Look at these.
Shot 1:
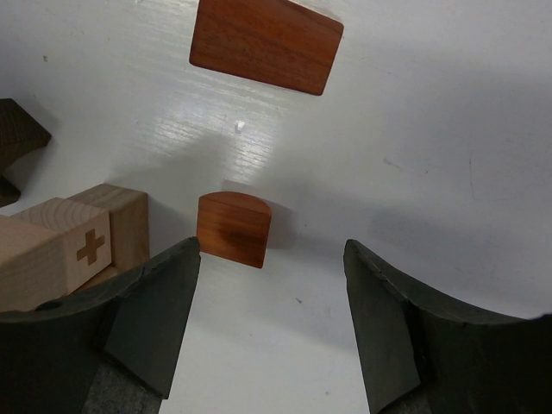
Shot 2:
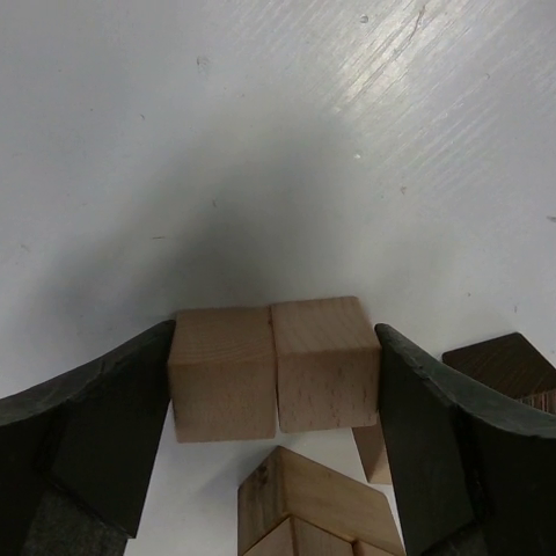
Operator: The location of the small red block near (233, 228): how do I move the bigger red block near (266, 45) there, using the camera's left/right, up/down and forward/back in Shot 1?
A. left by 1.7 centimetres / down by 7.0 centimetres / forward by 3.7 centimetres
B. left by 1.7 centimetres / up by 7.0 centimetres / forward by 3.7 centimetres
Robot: A.
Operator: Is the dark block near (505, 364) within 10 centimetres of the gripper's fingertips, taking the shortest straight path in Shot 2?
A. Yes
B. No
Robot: A.
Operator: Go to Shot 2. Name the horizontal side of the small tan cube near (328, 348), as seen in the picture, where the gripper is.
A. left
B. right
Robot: A.
